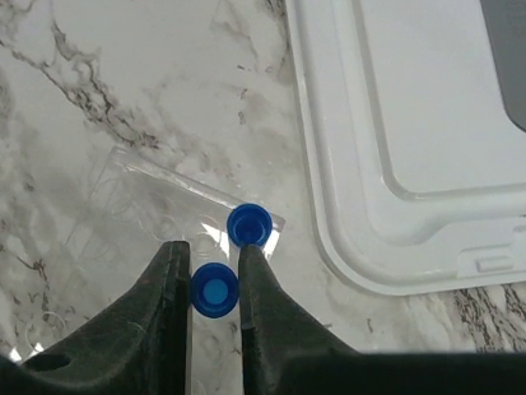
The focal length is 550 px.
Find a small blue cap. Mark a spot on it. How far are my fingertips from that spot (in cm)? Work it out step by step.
Where the fingertips would meet: pixel (216, 256), depth ≈ 14.9 cm
Small blue cap: pixel (250, 223), depth ≈ 15.5 cm
Forward = object depth - fingertip depth = 15.5 - 14.9 = 0.6 cm
Right of the fingertips ≈ 0.9 cm
Down from the fingertips ≈ -0.8 cm
Straight-line distance = √(forward² + right² + down²) = √(0.6² + 0.9² + (-0.8)²) = 1.3 cm
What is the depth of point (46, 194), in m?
0.250
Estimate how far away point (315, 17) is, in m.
0.258
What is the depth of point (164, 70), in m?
0.267
